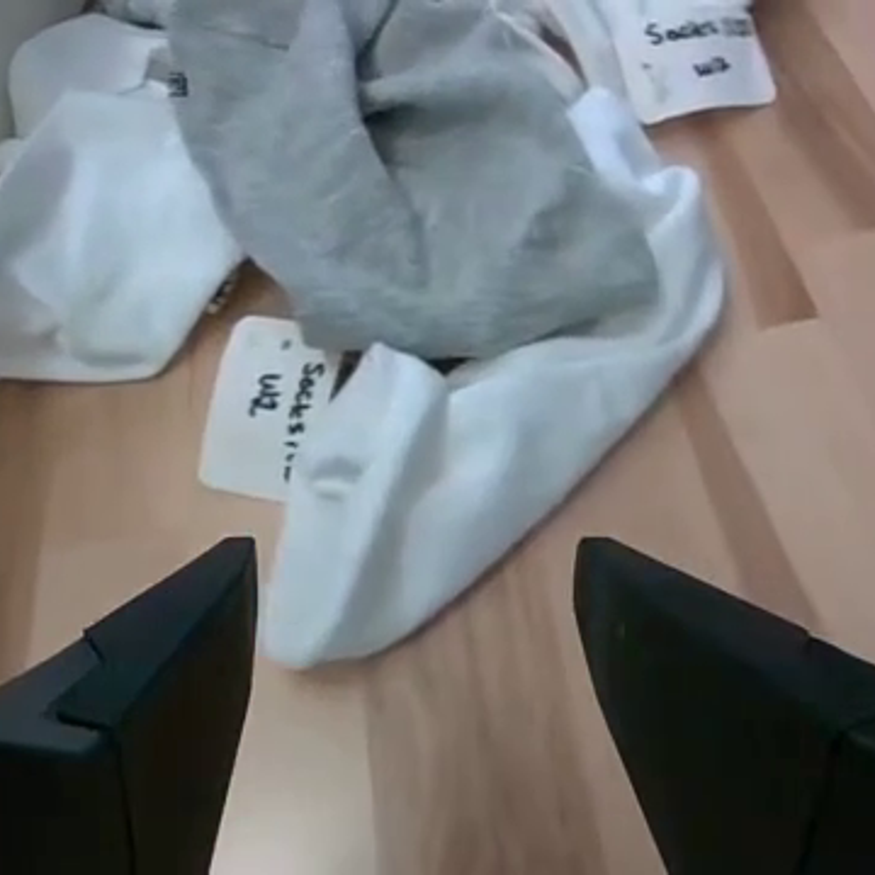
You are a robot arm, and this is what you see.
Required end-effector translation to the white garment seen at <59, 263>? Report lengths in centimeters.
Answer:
9.5 cm left / 2.6 cm up / 14.5 cm forward
